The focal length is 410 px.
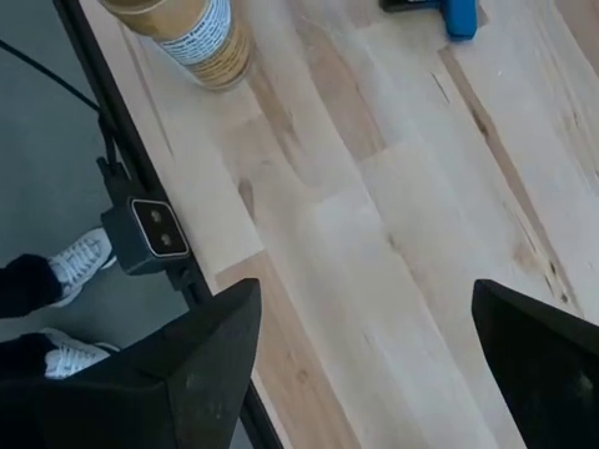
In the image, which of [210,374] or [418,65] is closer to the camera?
[210,374]

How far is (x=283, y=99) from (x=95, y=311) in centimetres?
109.6

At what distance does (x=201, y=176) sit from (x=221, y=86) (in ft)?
0.229

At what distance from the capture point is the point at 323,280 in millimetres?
297

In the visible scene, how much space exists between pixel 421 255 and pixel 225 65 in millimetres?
191

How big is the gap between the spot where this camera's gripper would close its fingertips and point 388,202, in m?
0.191

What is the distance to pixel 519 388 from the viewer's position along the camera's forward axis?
0.081 m

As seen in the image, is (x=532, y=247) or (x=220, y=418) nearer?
(x=220, y=418)

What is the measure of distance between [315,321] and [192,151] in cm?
16.1

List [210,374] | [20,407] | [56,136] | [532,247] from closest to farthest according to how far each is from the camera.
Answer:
[20,407]
[210,374]
[532,247]
[56,136]

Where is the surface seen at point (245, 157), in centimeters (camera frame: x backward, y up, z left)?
(-31.4, 5.1, 4.1)

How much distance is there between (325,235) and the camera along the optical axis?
299 mm

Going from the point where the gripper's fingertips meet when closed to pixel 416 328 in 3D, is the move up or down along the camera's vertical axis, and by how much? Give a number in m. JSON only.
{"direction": "down", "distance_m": 0.055}

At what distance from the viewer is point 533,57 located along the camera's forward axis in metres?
0.273

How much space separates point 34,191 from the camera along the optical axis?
124.1 cm

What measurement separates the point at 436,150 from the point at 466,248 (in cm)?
7.4

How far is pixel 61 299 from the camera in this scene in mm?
1115

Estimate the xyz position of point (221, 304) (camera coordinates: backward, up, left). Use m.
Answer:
(-0.088, -0.017, 0.017)

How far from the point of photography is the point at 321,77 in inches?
12.00

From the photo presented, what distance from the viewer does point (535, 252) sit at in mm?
268

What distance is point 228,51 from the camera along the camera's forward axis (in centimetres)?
27.7

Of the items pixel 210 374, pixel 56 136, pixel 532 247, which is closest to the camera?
pixel 210 374

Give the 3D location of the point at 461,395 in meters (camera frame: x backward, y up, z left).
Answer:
(-0.274, -0.120, -0.113)

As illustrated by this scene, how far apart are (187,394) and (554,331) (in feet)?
0.213

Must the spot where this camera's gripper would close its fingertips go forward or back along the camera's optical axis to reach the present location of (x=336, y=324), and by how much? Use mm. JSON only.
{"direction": "forward", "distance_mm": 186}

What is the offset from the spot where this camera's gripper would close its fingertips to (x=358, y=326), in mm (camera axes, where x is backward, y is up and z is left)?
(-183, -55, -24)
